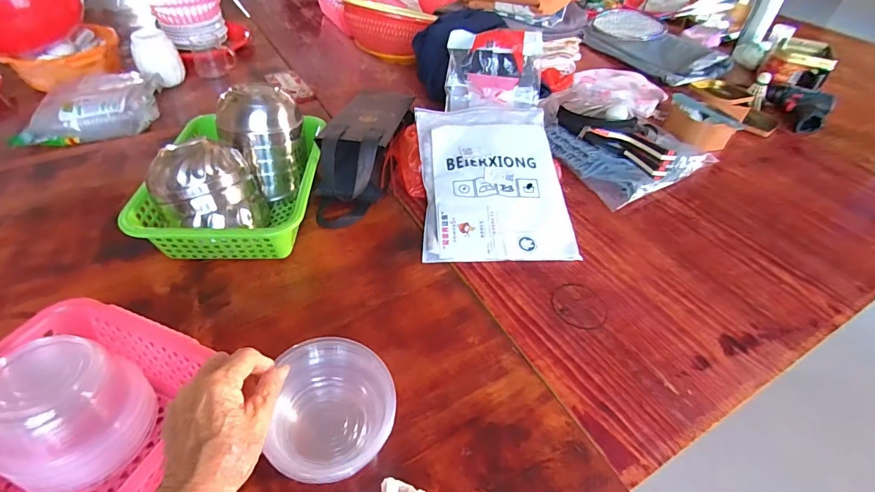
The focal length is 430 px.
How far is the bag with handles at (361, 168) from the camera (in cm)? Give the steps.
Endpoints: (380, 91), (323, 227)
True size ≈ 25.6 cm
Apparent size = √((380 - 323)² + (227 - 91)²) = 147 px
Depth = focal length × true size / apparent size = 430 × 25.6 / 147 = 74.9 cm
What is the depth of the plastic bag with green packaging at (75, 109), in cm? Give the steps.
Endpoints: (9, 139), (159, 117)
True size ≈ 28.9 cm
Apparent size = √((159 - 9)² + (139 - 117)²) = 152 px
Depth = focal length × true size / apparent size = 430 × 28.9 / 152 = 81.8 cm
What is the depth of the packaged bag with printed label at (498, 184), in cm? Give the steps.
Endpoints: (422, 255), (582, 256)
True size ≈ 25.4 cm
Apparent size = √((582 - 422)² + (256 - 255)²) = 160 px
Depth = focal length × true size / apparent size = 430 × 25.4 / 160 = 68.3 cm
